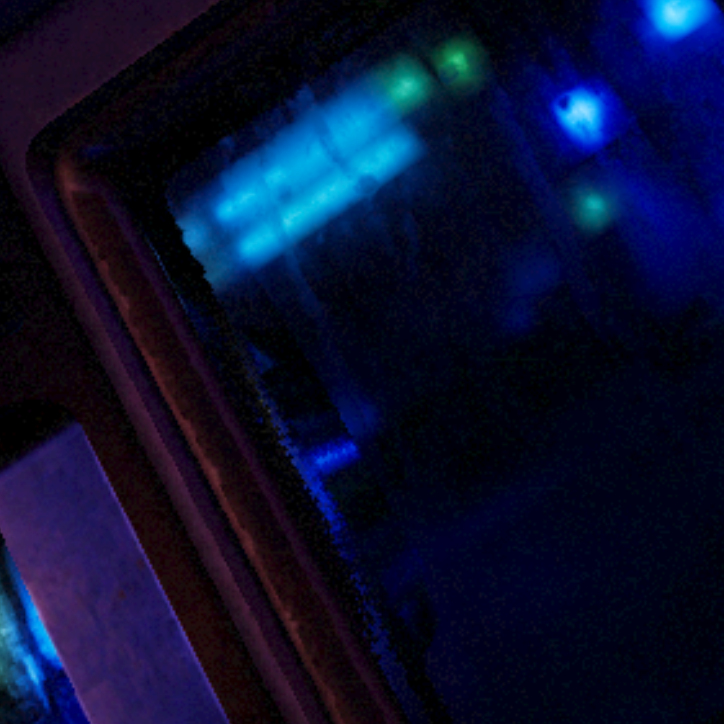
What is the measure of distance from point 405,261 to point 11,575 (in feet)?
2.43

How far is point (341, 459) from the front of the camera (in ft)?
3.90

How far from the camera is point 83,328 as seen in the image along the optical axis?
1.11 meters

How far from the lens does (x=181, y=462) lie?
3.56ft

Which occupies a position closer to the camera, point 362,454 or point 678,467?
point 678,467

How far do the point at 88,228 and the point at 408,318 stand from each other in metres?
0.45

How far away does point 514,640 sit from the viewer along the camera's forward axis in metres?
1.12

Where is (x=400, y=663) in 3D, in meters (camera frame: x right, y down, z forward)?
(0.06, 0.39, 1.18)

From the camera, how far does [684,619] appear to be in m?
1.05

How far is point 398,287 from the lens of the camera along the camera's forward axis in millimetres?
1150

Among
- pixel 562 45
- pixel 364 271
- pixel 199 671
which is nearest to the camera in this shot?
pixel 199 671

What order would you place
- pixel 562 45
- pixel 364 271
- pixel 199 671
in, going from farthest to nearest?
pixel 364 271
pixel 562 45
pixel 199 671

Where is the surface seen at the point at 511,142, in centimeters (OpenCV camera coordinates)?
(21, -30, 108)

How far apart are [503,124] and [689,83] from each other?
0.84ft

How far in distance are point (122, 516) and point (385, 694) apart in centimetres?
42

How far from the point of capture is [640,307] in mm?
1040

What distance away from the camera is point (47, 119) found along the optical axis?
1112 millimetres

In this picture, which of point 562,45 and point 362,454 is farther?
point 362,454

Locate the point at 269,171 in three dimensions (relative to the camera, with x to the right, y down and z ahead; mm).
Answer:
(-128, -282, 1207)

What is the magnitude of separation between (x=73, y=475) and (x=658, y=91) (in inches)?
33.6

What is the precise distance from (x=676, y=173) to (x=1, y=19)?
898 mm

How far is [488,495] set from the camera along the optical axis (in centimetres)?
112

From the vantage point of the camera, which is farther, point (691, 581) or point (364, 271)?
point (364, 271)
